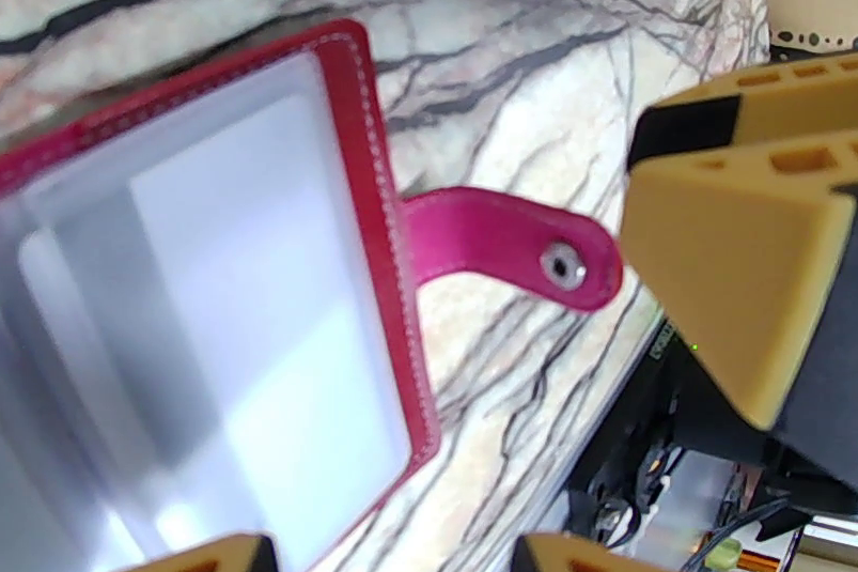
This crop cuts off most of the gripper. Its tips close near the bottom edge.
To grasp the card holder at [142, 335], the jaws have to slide left.
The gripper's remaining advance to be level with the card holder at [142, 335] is 0.017 metres.
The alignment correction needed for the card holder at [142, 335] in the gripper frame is 0.029 metres to the left and 0.024 metres up.
